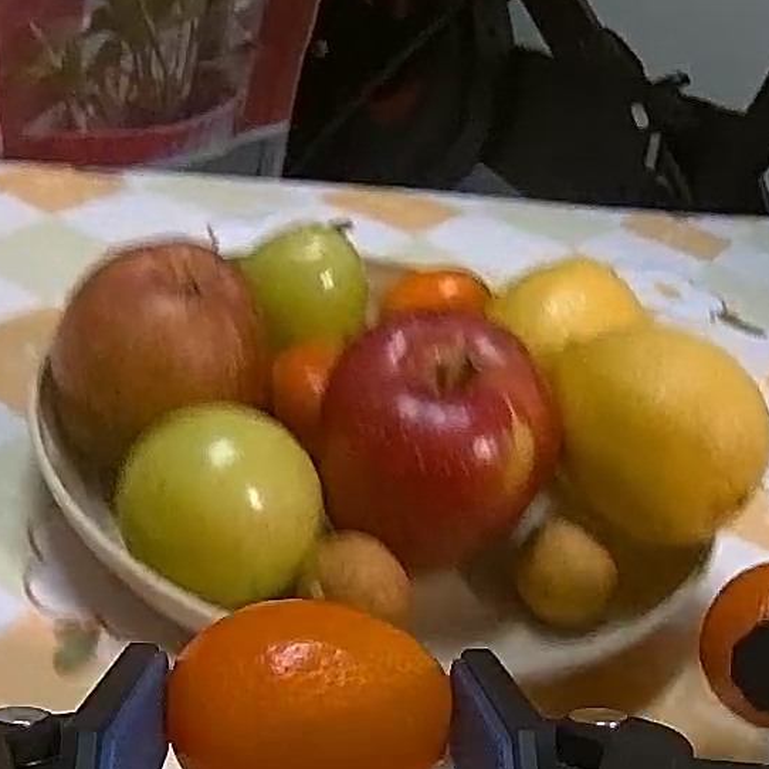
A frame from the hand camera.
Would swinging the camera right bring the green apple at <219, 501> closer to the middle of the image? -> no
Would a student be correct in claiming the camera is closer to the small orange mandarin at <305, 712> than to the green apple? -> yes
Using a camera frame where z increases straight out from the lens, is the z value of the green apple larger than that of the small orange mandarin at <305, 712>? -> yes
In top-left-origin pixel coordinates, would checking whether the y of the small orange mandarin at <305, 712> is below the y of the green apple numerically return true? -> no
To centre the green apple in the photo, should the camera be panned left or right? -> left
